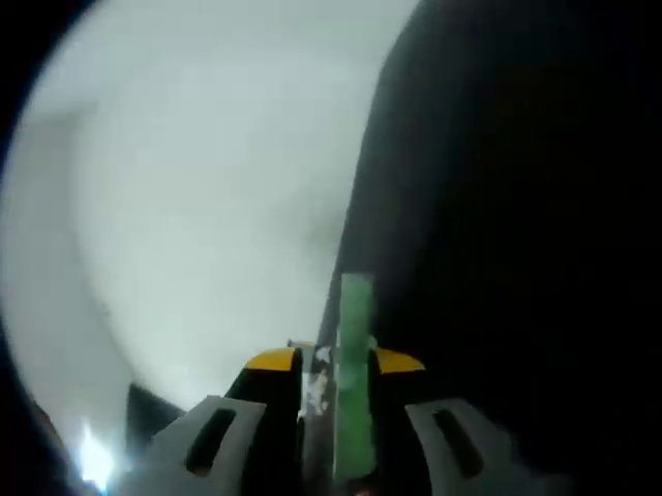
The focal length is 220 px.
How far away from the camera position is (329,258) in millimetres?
714

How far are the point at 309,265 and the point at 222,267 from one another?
0.323m

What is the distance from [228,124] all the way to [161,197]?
0.373 meters

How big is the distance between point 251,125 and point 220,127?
0.105m

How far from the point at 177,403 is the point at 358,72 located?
9.389ft

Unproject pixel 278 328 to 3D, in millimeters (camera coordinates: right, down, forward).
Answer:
(-230, 329, 846)

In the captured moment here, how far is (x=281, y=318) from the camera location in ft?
2.700

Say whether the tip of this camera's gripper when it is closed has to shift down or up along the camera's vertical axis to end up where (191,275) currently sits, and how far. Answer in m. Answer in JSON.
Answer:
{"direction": "down", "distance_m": 0.051}

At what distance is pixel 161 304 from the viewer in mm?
808

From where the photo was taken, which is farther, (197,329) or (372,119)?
(197,329)

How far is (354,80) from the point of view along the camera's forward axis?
1.573 ft

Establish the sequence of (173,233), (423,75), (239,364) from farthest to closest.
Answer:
(239,364) > (173,233) > (423,75)

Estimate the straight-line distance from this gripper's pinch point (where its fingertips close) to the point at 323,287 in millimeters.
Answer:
642

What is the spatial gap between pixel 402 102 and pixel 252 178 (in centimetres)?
50.4

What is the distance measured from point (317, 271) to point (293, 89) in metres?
0.581

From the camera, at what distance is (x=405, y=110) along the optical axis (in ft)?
0.682

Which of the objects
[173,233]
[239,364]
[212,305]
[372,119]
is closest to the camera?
[372,119]

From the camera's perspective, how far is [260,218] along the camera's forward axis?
654mm

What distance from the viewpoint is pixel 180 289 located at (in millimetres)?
768

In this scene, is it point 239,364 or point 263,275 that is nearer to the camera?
point 263,275

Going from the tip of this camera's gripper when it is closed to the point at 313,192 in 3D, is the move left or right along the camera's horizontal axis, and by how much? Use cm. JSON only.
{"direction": "left", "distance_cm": 7.1}

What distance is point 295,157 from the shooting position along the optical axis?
1.901 ft

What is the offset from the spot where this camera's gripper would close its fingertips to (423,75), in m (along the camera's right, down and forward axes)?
(0.079, -0.231, 0.029)

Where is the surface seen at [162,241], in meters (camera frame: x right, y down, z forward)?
(-0.678, -0.030, 0.674)

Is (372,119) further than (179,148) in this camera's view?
No

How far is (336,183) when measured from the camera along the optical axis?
614 mm

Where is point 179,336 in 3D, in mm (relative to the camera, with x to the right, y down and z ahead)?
(-839, 476, 900)
